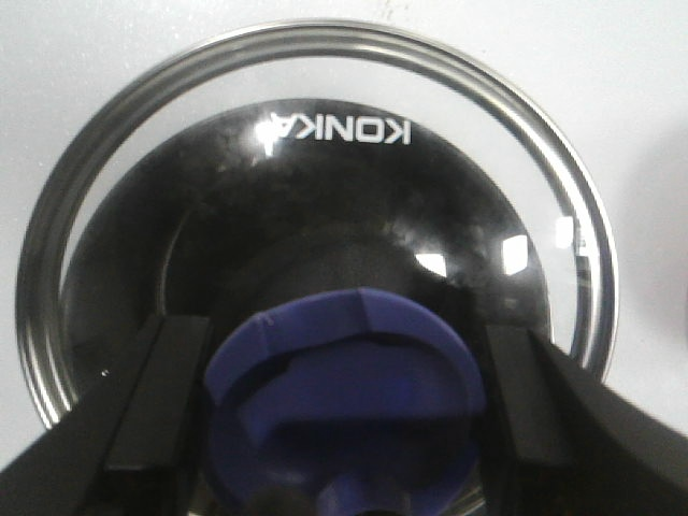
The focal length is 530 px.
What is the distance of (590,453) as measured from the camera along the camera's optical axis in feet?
0.26

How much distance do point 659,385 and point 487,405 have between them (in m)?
0.24

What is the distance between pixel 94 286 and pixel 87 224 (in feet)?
0.07

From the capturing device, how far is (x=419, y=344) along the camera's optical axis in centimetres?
9.6

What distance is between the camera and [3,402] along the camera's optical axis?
26.7 cm

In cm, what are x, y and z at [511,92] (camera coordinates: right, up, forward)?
(5.8, 4.9, 18.5)

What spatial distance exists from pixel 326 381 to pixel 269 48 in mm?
132

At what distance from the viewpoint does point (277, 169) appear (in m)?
0.17

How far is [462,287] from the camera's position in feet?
0.57

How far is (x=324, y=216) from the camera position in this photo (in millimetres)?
174

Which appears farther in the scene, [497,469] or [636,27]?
[636,27]

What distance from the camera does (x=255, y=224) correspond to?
0.567 feet

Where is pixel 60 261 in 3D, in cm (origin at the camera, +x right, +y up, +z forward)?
(-9.0, -0.9, 16.8)

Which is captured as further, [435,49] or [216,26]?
[216,26]

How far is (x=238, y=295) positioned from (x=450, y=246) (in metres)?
0.07

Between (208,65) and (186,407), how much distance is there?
0.13m

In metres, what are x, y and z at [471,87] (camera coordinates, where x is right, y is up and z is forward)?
(0.044, 0.052, 0.186)

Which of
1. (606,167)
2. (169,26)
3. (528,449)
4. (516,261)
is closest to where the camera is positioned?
(528,449)

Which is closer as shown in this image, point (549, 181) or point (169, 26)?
point (549, 181)

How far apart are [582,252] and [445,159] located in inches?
2.51

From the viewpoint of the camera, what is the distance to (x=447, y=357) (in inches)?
3.78

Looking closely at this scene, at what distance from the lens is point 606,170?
27.8cm

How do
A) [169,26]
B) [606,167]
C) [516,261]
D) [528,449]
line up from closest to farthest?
[528,449]
[516,261]
[169,26]
[606,167]
